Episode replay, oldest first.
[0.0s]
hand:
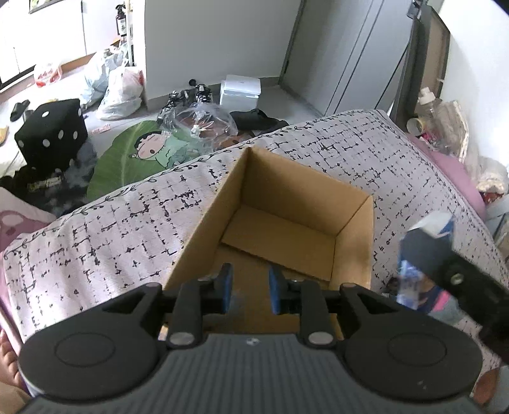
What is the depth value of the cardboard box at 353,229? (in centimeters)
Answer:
25.0cm
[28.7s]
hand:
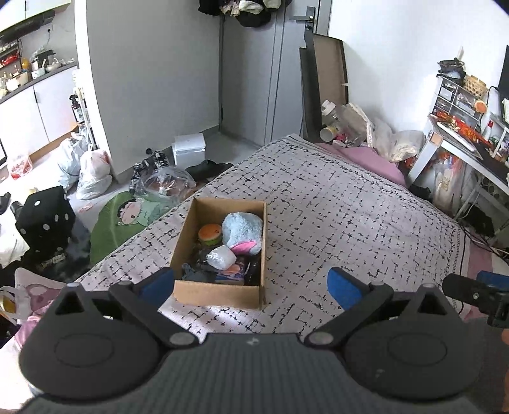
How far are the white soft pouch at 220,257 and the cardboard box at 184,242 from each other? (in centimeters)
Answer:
7.9cm
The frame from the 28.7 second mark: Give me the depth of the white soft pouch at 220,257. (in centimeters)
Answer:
39.7cm
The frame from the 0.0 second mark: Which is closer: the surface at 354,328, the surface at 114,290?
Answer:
The surface at 354,328
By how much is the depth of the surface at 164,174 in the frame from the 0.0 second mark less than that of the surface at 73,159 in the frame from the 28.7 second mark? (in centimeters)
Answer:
82.5cm
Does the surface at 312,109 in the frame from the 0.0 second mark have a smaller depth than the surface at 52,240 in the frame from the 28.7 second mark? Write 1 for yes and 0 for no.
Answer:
0
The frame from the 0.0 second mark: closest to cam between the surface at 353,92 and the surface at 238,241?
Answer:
The surface at 238,241
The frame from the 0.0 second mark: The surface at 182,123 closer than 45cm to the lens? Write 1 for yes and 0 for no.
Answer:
0
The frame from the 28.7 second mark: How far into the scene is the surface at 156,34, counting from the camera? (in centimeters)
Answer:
96.3cm
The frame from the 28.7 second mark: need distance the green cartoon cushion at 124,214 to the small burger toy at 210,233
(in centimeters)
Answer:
89.2cm
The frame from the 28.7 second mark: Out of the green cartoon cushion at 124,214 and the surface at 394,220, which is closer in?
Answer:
The surface at 394,220
